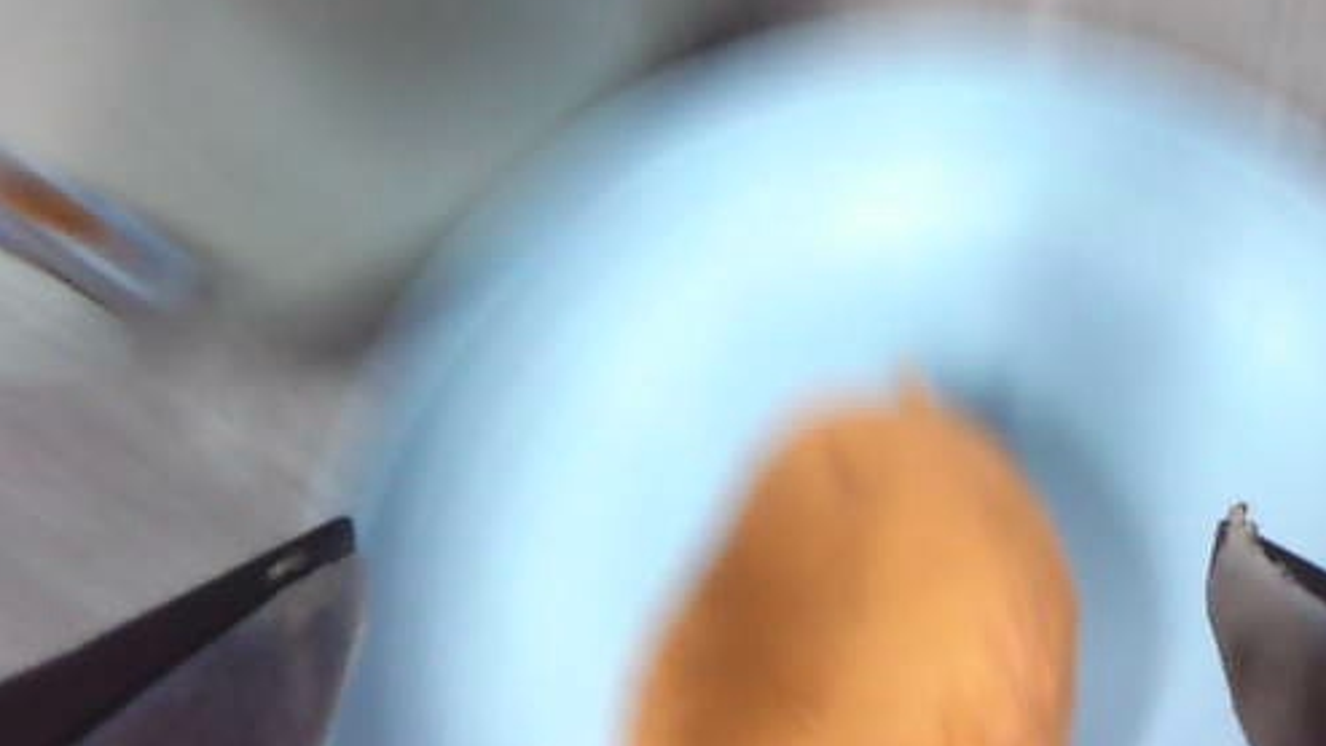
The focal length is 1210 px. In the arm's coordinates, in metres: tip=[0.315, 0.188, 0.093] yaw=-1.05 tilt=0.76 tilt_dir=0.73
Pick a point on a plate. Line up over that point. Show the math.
Plate: pixel (1136, 267)
Going straight down, the gripper lands at: (827, 586)
Offset right in the image ≈ 0.047 m
Offset up in the image ≈ 0.062 m
Image right, in the arm's axes = (cos(yaw), sin(yaw)) = (cos(-1.05), sin(-1.05)) = (0.498, -0.867)
Image up, in the arm's axes = (-sin(yaw), cos(yaw)) = (0.867, 0.498)
Move = offset right × image right + offset up × image up = 0.047 × (0.498, -0.867) + 0.062 × (0.867, 0.498) = (0.077, -0.010) m
Goal = tip + move = (0.315, 0.188) + (0.077, -0.010) = (0.392, 0.178) m
Distance to move = √(0.077² + (-0.010)²) = 0.078 m
Lined up before the move (within 0.02 m)? 0.078 ≥ 0.02, so no
